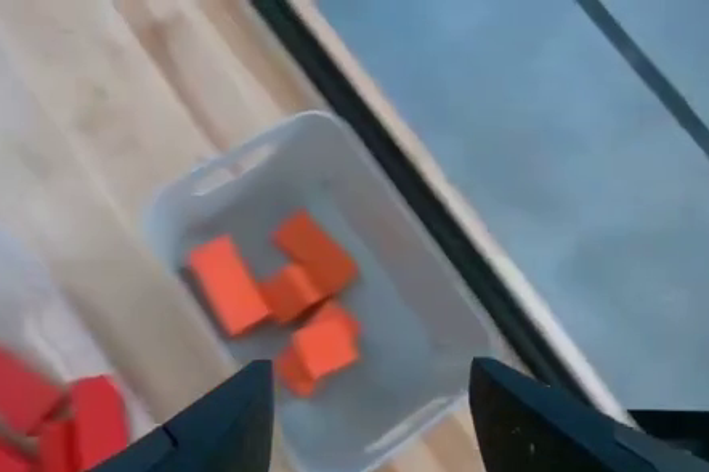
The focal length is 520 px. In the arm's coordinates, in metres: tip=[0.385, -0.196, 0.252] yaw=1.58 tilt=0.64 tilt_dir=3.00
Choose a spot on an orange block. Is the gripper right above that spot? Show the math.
Orange block: at (217, 265)
Going straight down, the gripper lands at: (302, 419)
Error right in the image ≈ -0.059 m
Error up in the image ≈ 0.097 m
Image right, in the arm's axes = (cos(yaw), sin(yaw)) = (cos(1.58), sin(1.58)) = (-0.009, 1.000)
Image up, in the arm's axes = (-sin(yaw), cos(yaw)) = (-1.000, -0.009)
Move = error right · image right + error up · image up = -0.059 · (-0.009, 1.000) + 0.097 · (-1.000, -0.009) = (-0.096, -0.060) m
New position = tip + move = (0.385, -0.196) + (-0.096, -0.060) = (0.289, -0.256) m
Distance to move = √((-0.096)² + (-0.060)²) = 0.113 m
Lined up (within 0.02 m)? 0.113 ≥ 0.02, so no
